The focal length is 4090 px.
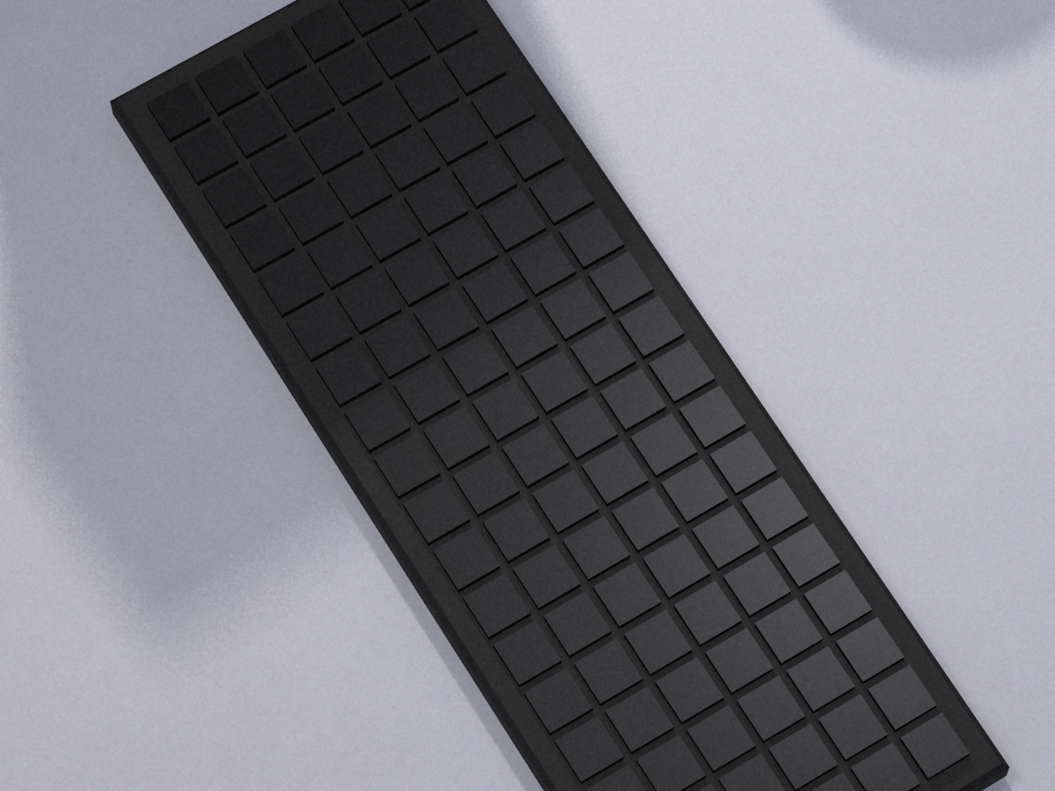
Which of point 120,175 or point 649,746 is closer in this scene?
point 649,746

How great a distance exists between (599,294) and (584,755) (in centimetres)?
16.2

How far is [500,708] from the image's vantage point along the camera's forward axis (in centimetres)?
132.1

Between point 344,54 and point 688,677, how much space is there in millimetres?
252

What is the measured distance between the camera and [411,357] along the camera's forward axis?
53.61 inches

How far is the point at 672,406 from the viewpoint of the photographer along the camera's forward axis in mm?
1358

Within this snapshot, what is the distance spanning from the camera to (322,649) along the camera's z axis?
4.403 feet

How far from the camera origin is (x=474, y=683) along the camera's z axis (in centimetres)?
133.7

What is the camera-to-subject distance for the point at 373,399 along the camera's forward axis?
4.450 feet

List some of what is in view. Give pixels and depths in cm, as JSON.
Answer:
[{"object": "keyboard", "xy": [541, 413], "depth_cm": 135.7}]

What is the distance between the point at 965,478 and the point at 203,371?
25.8 cm

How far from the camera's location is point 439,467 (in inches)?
53.17

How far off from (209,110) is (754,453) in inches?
8.79

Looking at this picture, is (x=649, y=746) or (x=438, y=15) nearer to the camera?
(x=649, y=746)

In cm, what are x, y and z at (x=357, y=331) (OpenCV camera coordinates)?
(-5.7, -2.1, 136.9)

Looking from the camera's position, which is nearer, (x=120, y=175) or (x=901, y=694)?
(x=901, y=694)

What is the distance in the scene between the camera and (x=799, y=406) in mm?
1373

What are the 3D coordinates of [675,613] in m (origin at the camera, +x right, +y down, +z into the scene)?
(0.048, 0.071, 1.331)
